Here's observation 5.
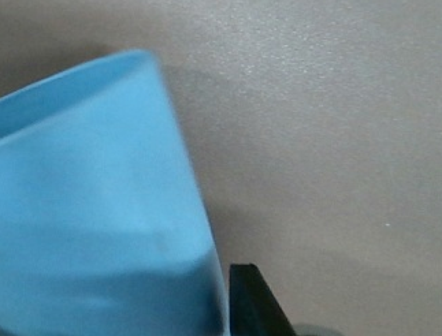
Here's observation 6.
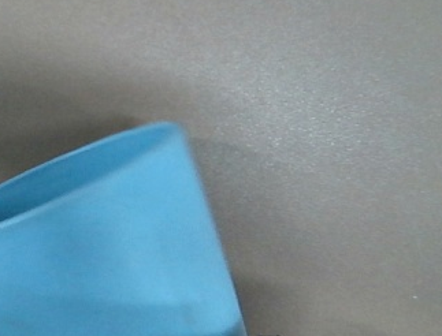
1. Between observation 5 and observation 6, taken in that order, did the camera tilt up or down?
up
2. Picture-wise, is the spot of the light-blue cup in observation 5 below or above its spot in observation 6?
above
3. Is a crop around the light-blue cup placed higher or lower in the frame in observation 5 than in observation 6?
higher
